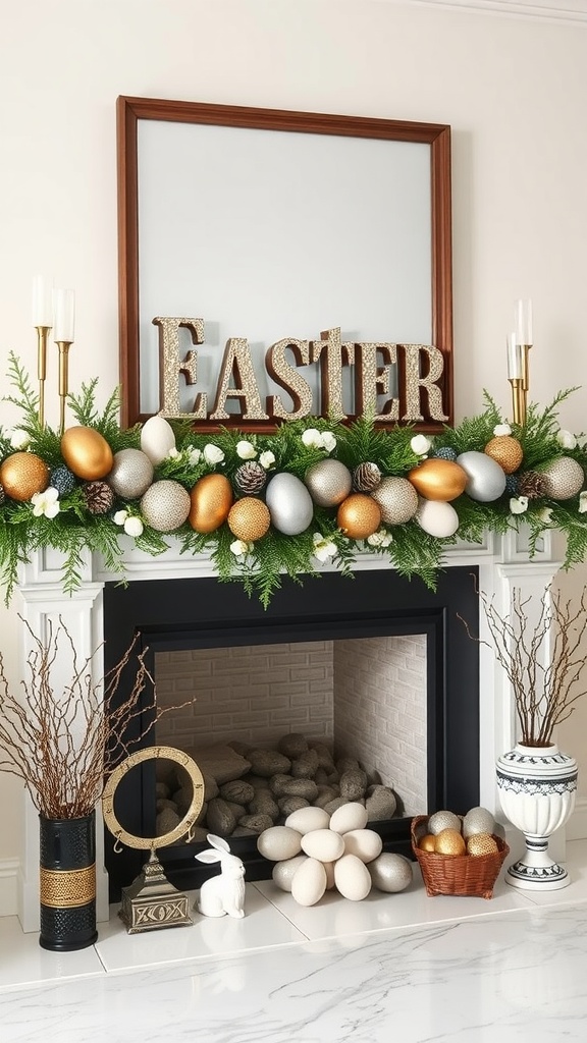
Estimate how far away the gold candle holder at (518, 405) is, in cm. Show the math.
Edge pixels: (516, 378), (521, 426)
Physical size ≈ 14.3 cm
Size in pixels = √((521 - 516)² + (426 - 378)²) = 48 px
Focal length ≈ 1120 px
Distance = focal length · physical size / size in pixels = 1120 · 14.3 / 48 = 333.7 cm
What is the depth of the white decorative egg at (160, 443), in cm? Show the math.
Edge pixels: (156, 415), (156, 466)
Physical size ≈ 12.8 cm
Size in pixels = 466 - 415 = 51 px
Distance = focal length · physical size / size in pixels = 1120 · 12.8 / 51 = 281.1 cm
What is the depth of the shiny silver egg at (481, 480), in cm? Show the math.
Edge pixels: (480, 452), (480, 502)
Physical size ≈ 13.6 cm
Size in pixels = 502 - 452 = 50 px
Distance = focal length · physical size / size in pixels = 1120 · 13.6 / 50 = 304.6 cm
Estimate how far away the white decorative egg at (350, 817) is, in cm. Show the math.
Edge pixels: (329, 819), (368, 819)
Physical size ≈ 10.9 cm
Size in pixels = 368 - 329 = 39 px
Distance = focal length · physical size / size in pixels = 1120 · 10.9 / 39 = 313.0 cm
